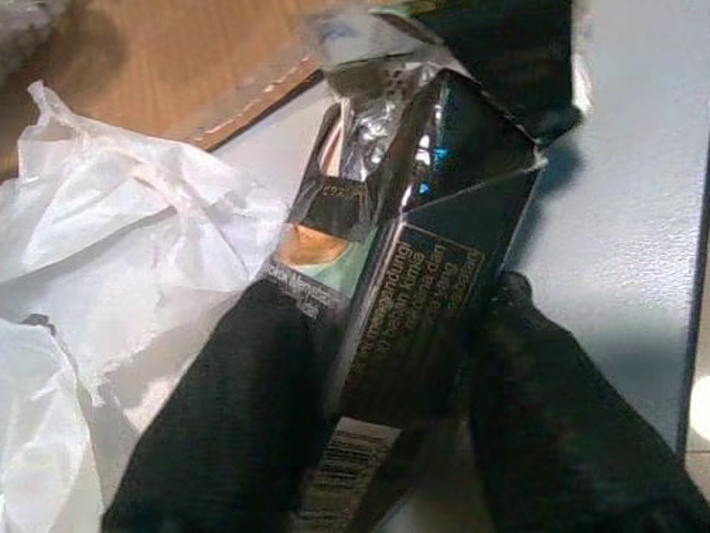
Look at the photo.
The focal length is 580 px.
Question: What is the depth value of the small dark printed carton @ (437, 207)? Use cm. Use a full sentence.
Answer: Measured from the camera, the small dark printed carton @ (437, 207) is 7.7 centimeters away.

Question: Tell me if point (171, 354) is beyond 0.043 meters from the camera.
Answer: yes

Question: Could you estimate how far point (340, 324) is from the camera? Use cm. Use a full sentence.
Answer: The camera is separated from point (340, 324) by 7.8 centimeters.

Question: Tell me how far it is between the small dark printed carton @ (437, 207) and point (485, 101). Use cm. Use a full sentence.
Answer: The Euclidean distance from the small dark printed carton @ (437, 207) to point (485, 101) measures 1.6 centimeters.

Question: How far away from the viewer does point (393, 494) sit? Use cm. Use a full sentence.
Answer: From the viewpoint of this photo, point (393, 494) is 8.7 centimeters away.

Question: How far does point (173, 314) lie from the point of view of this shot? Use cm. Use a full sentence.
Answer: The z-distance from the camera to point (173, 314) is 10.8 centimeters.

